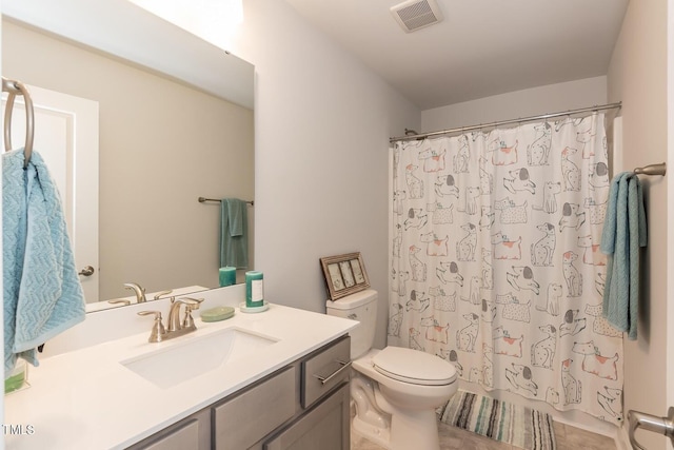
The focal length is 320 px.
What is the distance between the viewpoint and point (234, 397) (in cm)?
78

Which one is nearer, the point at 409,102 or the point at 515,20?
the point at 515,20

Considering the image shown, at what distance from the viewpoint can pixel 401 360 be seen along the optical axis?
1729mm

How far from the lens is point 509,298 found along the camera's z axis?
2092 millimetres

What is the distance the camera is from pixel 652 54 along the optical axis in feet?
3.82

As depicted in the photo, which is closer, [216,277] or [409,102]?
[216,277]

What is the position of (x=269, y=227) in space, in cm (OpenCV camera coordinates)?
(-33, 1, 157)

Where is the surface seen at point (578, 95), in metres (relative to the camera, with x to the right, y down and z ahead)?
(1.86, -1.00, 2.46)

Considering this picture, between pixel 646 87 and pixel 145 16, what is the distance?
75.0 inches

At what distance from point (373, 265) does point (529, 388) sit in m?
1.26

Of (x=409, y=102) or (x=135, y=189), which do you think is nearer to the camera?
(x=135, y=189)

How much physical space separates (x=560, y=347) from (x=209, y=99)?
237cm

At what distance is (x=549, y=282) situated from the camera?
1984 mm

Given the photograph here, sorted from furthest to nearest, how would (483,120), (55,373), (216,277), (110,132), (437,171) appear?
(483,120), (437,171), (216,277), (110,132), (55,373)

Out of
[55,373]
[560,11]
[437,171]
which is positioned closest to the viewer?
[55,373]

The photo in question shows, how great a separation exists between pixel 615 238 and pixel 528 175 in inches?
31.9

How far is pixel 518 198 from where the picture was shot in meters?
2.07

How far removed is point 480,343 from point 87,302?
2195 millimetres

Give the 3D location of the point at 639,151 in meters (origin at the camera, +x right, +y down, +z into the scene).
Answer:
(1.31, -0.32, 1.38)

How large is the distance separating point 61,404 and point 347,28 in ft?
6.62

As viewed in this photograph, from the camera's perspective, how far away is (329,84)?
1943mm

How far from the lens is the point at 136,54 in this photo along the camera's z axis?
1116 millimetres

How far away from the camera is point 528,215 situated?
2037mm
